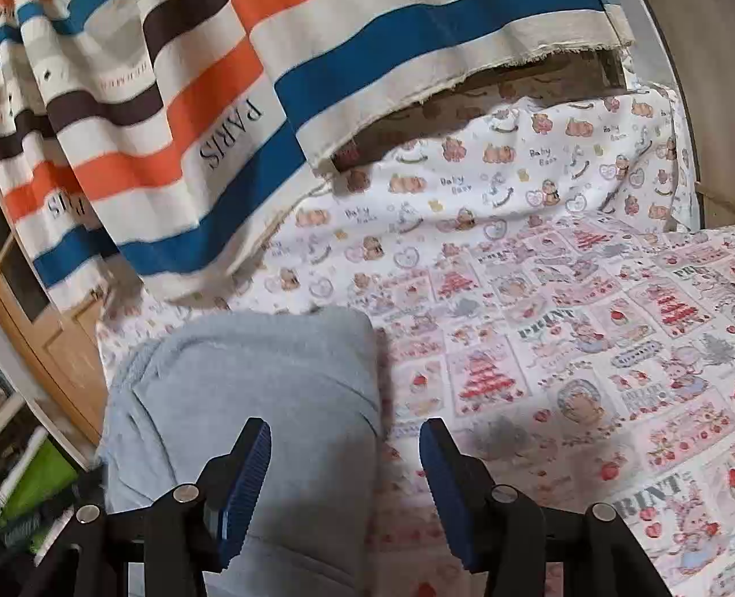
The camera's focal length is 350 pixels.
1. quick check: the spot at column 457, row 146 or the spot at column 50, row 309 closer to cam?
The spot at column 457, row 146
2. how far away is the spot at column 341, row 315 from the camera in this shot
278 mm
3. Judging by depth only, is the sheet at column 631, row 349 nearer to the viewer than the spot at column 554, row 306?
Yes
